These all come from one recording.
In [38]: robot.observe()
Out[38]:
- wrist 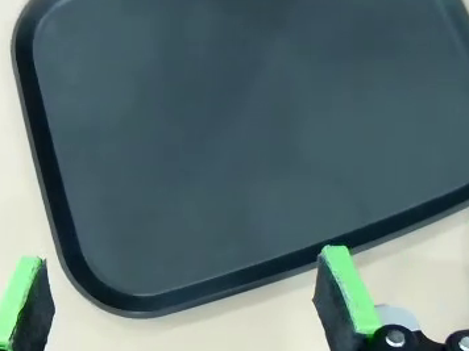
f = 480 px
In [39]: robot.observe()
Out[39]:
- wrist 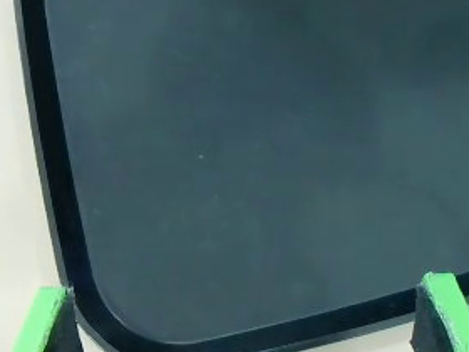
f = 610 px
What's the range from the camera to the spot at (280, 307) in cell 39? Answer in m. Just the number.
0.301
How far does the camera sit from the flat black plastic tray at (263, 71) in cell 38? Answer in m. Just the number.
0.337
